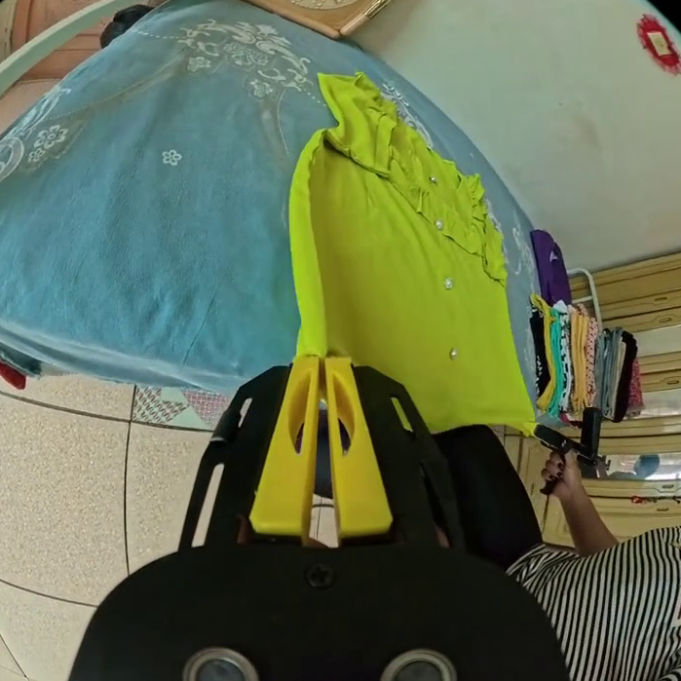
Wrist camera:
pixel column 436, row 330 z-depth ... 443 mm
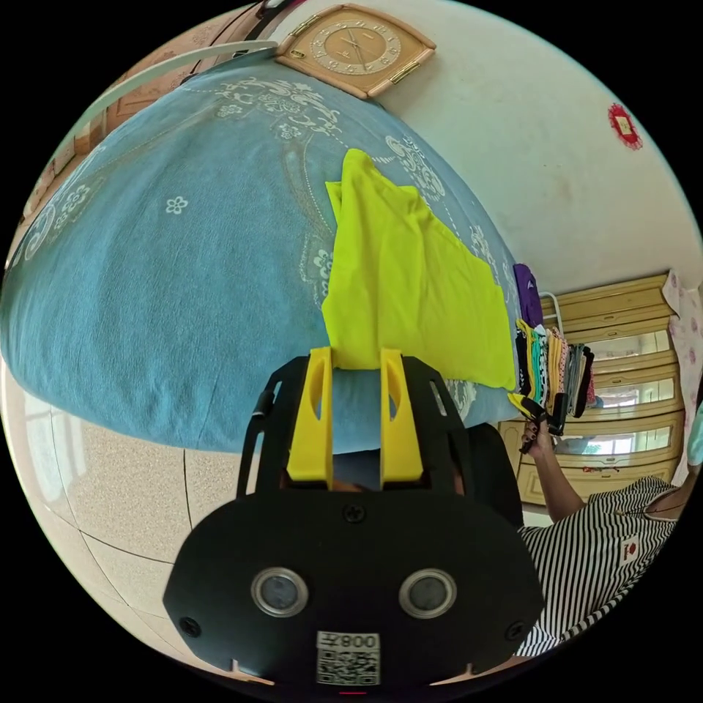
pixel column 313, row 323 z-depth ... 194 mm
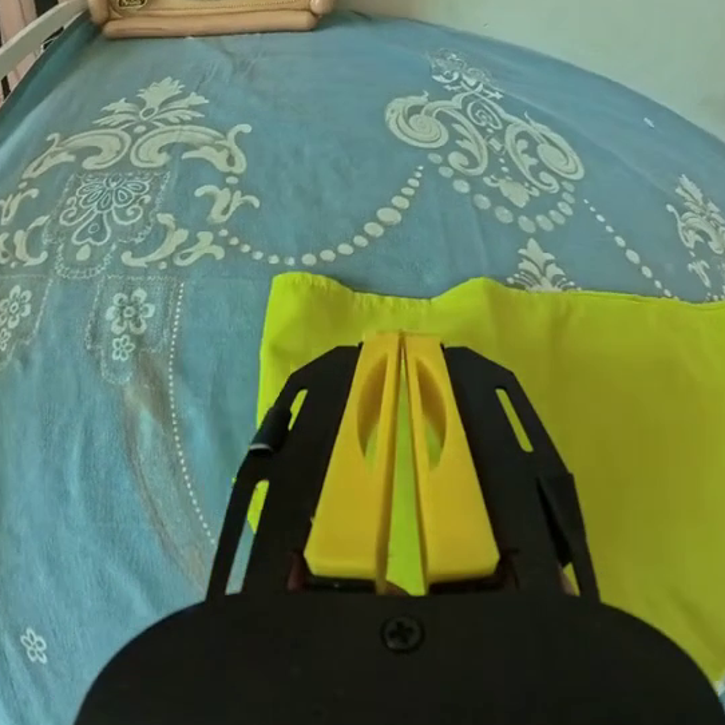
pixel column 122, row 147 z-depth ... 299 mm
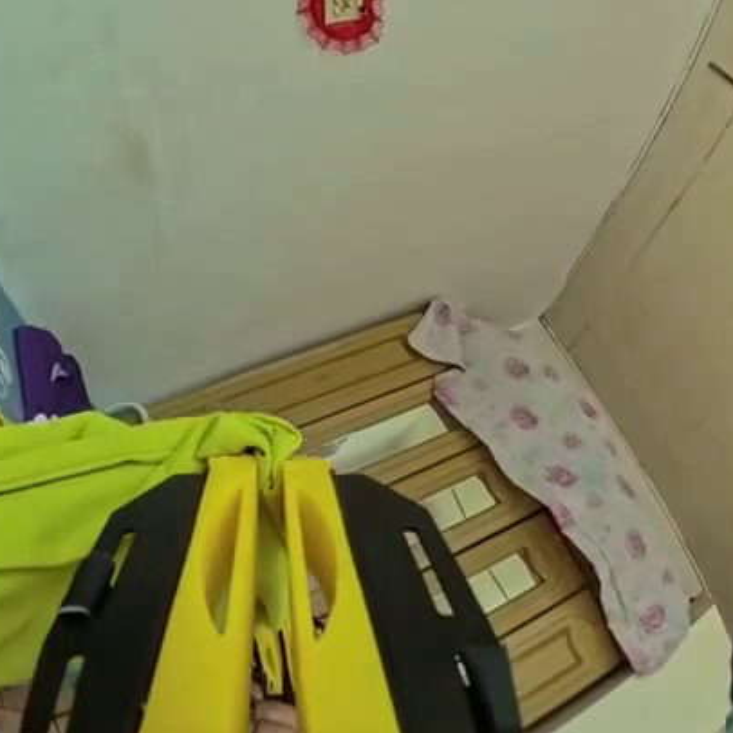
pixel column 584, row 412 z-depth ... 2236 mm
